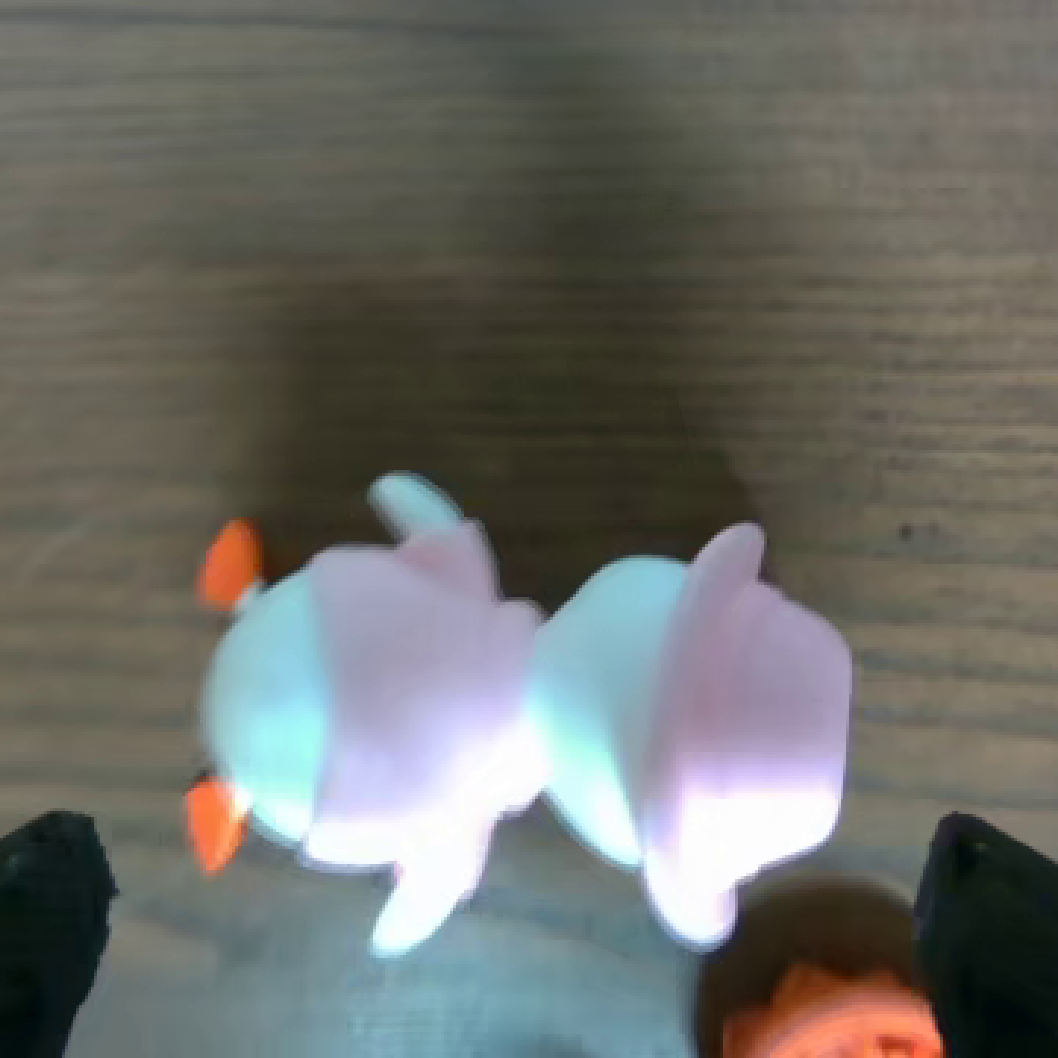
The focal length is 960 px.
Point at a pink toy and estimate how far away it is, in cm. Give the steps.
Location: (407, 703)
Opposite edges: (203, 704), (845, 738)
Size in pixels = sqrt((845 - 203)**2 + (738 - 704)**2) = 643 px
Real size ~ 10.1 cm
Distance from the camera = focal length * real size / size in pixels = 960 * 10.1 / 643 = 15.1 cm
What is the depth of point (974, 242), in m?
0.20
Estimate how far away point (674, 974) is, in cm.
18.4
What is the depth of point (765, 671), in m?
0.14
